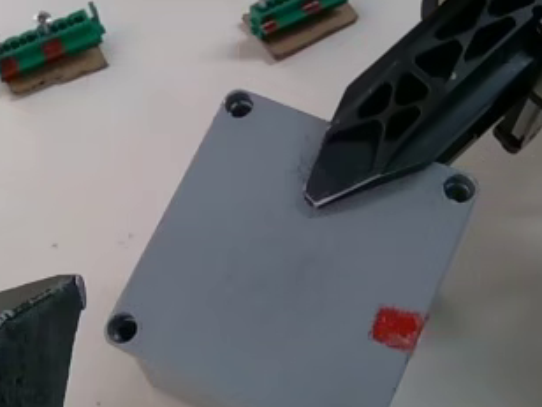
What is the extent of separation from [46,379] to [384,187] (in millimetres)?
116

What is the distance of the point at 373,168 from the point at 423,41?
3.5 cm

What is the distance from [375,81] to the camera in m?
0.181

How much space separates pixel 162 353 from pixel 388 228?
65 millimetres

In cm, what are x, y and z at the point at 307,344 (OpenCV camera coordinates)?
(0.9, 3.4, 16.8)

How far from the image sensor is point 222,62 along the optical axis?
297 mm

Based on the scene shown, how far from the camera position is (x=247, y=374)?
16.7 cm

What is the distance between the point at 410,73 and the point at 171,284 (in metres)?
0.081

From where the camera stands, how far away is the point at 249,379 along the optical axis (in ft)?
0.546

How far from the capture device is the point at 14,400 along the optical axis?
2.92 inches

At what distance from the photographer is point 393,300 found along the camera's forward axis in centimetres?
17.1

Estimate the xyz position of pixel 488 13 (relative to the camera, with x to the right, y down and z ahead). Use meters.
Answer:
(0.055, -0.048, 0.180)

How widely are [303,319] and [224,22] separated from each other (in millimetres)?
177

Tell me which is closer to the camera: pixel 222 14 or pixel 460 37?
pixel 460 37

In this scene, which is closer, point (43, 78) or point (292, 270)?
point (292, 270)

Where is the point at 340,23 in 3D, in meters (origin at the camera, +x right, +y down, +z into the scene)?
(0.029, -0.076, 0.300)

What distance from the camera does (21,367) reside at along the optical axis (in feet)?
0.252

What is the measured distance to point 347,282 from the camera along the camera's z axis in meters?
0.173

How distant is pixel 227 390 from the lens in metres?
0.166
